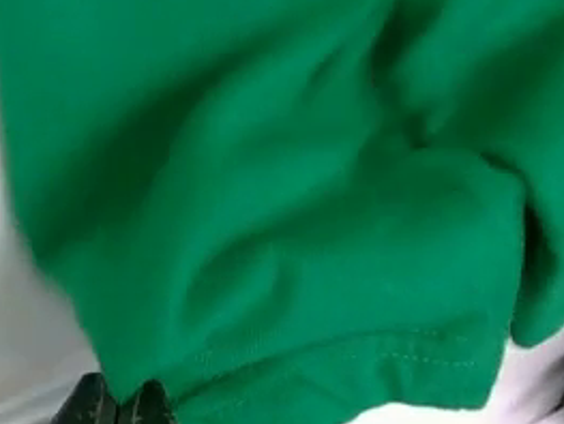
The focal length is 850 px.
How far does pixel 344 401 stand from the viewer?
22.9 cm

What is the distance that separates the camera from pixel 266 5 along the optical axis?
0.612 ft

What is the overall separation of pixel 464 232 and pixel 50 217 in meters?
0.10

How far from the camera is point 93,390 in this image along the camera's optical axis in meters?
0.13

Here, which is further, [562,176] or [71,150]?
[562,176]

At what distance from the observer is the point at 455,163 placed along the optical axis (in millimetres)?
223

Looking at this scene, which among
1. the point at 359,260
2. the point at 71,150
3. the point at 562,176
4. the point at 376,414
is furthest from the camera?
the point at 376,414

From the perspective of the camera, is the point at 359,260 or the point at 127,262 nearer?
the point at 127,262

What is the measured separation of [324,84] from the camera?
0.677ft

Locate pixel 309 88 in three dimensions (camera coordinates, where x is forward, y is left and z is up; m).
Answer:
(0.203, -0.006, 0.028)

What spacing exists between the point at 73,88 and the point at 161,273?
0.04 metres

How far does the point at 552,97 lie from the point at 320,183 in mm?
73

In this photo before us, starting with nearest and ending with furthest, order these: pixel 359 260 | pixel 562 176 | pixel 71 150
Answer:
pixel 71 150, pixel 359 260, pixel 562 176

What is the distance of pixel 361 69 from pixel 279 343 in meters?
0.07

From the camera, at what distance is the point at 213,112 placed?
0.593ft

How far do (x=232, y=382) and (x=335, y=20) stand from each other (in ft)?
0.28

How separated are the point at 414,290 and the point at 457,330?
3.1 centimetres

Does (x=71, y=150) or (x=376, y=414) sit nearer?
(x=71, y=150)

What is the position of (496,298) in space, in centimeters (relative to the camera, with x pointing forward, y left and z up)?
(23.1, -5.6, -2.3)

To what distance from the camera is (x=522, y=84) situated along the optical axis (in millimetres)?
240

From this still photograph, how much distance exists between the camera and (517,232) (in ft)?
0.75

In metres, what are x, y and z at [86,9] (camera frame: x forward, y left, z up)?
(0.156, 0.036, 0.037)

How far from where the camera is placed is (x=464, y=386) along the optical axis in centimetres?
24.9
